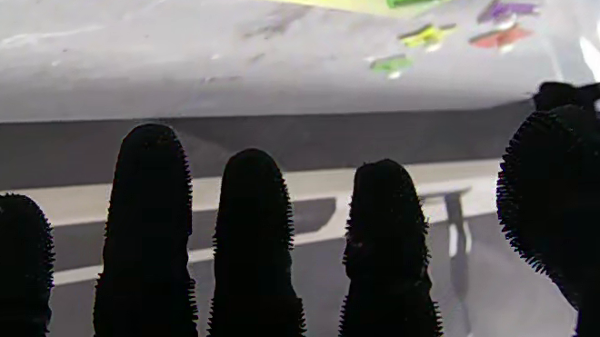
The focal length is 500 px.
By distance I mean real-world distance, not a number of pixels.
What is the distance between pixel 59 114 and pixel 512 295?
0.887 metres

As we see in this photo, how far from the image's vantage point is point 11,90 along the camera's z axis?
36.0 centimetres

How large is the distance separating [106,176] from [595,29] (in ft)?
1.663

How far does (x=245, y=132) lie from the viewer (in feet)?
2.101

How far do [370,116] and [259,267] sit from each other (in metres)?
0.701

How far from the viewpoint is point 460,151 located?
3.084 feet

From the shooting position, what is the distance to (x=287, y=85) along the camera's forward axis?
0.514 meters

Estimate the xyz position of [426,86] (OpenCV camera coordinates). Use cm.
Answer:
(16.1, -10.6, 66.1)

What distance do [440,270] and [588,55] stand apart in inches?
16.30

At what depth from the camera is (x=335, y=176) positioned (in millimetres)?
740

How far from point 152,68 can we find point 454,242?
2.271ft

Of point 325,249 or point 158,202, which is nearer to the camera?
point 158,202

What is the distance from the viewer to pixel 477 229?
955 mm

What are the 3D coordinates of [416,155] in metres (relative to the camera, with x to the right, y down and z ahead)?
(0.193, -0.021, 0.861)

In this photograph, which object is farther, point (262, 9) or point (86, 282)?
point (86, 282)

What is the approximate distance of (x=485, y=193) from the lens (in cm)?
98.0

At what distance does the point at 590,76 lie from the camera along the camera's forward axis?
78.5cm

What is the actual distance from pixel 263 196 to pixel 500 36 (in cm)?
40.9

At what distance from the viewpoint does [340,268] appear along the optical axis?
0.738 metres

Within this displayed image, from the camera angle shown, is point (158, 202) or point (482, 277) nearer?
point (158, 202)

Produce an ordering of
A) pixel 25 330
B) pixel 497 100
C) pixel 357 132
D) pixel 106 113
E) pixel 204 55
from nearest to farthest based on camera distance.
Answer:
1. pixel 25 330
2. pixel 204 55
3. pixel 106 113
4. pixel 357 132
5. pixel 497 100

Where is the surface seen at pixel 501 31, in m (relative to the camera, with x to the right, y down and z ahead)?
(0.169, -0.117, 0.439)

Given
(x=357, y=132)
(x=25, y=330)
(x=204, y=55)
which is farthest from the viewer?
(x=357, y=132)
